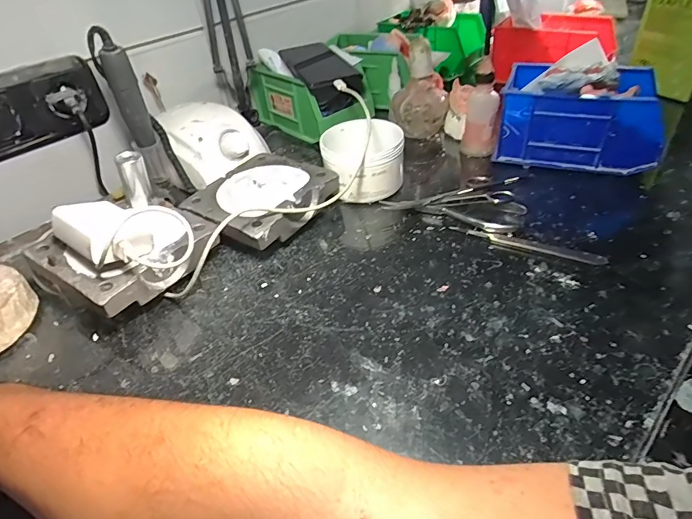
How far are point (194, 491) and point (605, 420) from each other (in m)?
0.24

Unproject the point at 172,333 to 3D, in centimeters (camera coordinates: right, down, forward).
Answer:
(-14.6, 6.2, 36.7)

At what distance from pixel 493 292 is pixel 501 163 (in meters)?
0.22

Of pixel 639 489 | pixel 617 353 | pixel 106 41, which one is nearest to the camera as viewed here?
pixel 639 489

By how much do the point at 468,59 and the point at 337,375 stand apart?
63.1 centimetres

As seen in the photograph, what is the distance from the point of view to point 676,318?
326 millimetres

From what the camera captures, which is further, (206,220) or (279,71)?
(279,71)

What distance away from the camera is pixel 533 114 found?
47.0 centimetres

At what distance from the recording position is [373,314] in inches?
14.24

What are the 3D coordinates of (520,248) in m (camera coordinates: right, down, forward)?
(0.161, -0.010, 0.402)

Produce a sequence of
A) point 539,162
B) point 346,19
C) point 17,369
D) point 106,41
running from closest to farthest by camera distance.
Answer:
1. point 17,369
2. point 106,41
3. point 539,162
4. point 346,19

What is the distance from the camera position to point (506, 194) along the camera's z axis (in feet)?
1.49

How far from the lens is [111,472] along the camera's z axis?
8.07 inches

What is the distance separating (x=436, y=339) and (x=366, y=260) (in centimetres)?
11.1

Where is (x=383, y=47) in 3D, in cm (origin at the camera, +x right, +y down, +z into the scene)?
(5.7, -32.0, 65.6)

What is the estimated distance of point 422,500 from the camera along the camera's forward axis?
0.18 m

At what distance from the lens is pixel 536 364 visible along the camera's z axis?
308 mm

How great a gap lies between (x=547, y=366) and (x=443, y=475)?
5.96 inches

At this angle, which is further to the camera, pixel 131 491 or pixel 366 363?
pixel 366 363

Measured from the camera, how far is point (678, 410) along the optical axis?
0.903 ft

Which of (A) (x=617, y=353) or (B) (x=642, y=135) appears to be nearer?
(A) (x=617, y=353)

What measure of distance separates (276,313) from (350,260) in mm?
90

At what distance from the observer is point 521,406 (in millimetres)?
288
